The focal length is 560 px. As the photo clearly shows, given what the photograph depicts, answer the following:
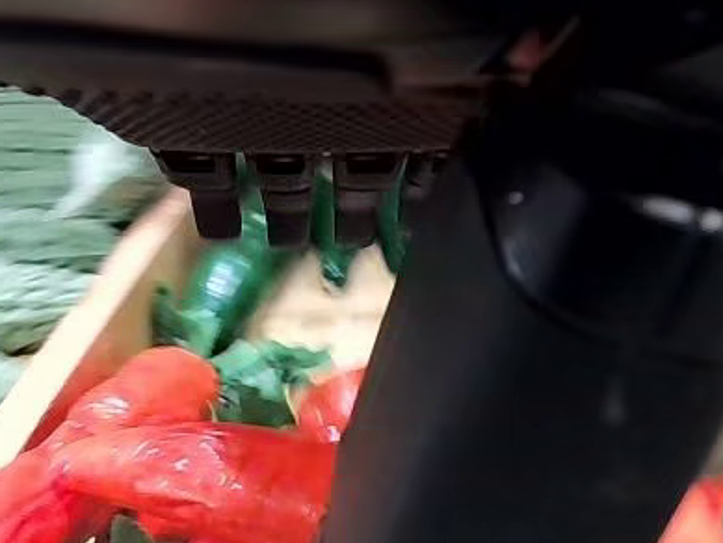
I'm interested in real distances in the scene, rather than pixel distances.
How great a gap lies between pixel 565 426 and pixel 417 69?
0.119ft

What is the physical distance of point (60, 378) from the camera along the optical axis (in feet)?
0.55

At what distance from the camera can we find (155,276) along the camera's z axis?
0.751 ft

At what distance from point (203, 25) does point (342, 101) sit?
2.0cm

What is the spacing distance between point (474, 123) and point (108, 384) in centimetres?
15.0

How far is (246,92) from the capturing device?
0.06 m

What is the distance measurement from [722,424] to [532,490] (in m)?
0.02

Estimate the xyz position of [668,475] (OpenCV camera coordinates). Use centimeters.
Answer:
(2.6, 1.7, 4.9)

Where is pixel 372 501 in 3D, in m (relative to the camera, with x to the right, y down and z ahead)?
(0.001, 0.028, 0.068)

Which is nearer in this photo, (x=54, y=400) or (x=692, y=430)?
(x=692, y=430)

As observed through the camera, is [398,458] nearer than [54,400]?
Yes

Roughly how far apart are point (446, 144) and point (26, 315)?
0.22 meters

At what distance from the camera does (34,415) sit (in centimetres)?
15.7

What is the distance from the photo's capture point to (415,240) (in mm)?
64

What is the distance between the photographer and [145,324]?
218 millimetres

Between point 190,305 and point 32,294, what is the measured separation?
69 millimetres

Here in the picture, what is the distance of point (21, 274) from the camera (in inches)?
9.37

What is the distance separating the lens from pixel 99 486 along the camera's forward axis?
0.406ft

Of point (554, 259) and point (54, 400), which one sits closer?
point (554, 259)

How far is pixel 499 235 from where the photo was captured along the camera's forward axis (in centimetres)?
5.1

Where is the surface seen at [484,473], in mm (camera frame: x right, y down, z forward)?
(12, 20, 56)
